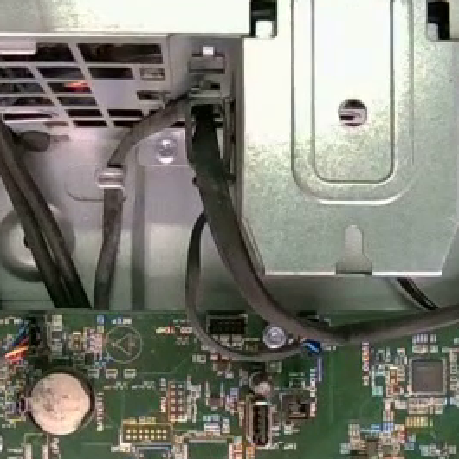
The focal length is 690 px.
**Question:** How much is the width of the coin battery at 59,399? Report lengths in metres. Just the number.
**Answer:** 0.021

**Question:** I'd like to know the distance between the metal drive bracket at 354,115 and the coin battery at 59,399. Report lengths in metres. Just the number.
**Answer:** 0.131

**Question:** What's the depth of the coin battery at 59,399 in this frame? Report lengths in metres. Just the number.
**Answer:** 0.222

